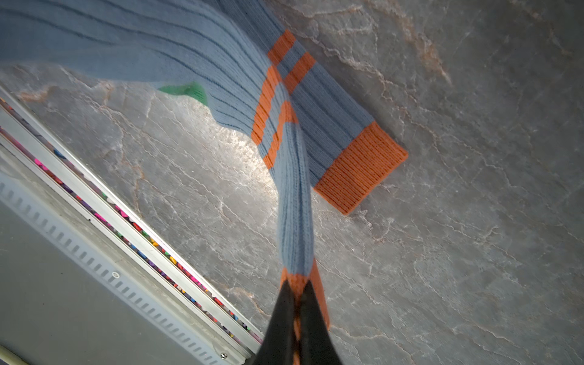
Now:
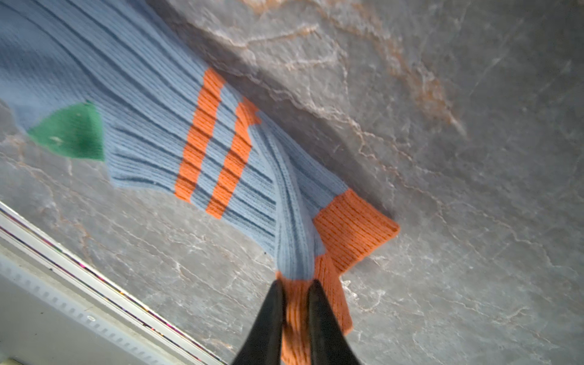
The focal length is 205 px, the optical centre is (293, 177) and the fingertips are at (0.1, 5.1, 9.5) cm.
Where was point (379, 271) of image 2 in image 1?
[390, 199]
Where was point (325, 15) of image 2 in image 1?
[366, 0]
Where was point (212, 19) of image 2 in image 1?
out of view
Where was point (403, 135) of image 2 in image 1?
[411, 83]
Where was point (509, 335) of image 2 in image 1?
[486, 255]
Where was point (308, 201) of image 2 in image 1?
[344, 132]
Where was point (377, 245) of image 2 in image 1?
[391, 168]
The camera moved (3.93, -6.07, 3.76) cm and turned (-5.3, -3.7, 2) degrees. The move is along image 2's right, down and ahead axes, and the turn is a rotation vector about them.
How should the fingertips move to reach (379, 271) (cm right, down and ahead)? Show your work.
Match in image 1: (390, 199)
Lens distortion: small
Without the rotation = (390, 199) rotated by (5.3, 3.7, -2) degrees = (407, 177)
Shift in y = 177 - 271 = -94 px
Pixels from centre = 177 - 177 = 0 px
Depth = (focal length · move down - pixels from centre · move ahead) / shift = (205 · (-6.07) - 0 · 3.76) / (-94) = (-1244.35 - 0) / (-94) = -1244.35 / (-94) = 13.2 cm
Right of the camera ≈ 5.5 cm
Down from the camera ≈ 5.7 cm
Offset = (right, down, depth) - fingertips = (5.5, 5.7, 13.2) - (0.1, 5.1, 9.5) = (5.4, 0.6, 3.7) cm
Is that point where the fingertips would close? no
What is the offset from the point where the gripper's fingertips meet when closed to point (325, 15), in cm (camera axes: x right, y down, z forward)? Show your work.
Match in image 1: (366, 0)
Lens distortion: small, but non-square pixels can throw off triangulation
Depth by eye ≈ 8.2 cm
Right of the camera ≈ 1.3 cm
Down from the camera ≈ -6.0 cm
Offset = (right, down, depth) - fingertips = (1.3, -6.0, 8.2) - (0.1, 5.1, 9.5) = (1.2, -11.1, -1.3) cm
Is that point where the fingertips would close? no
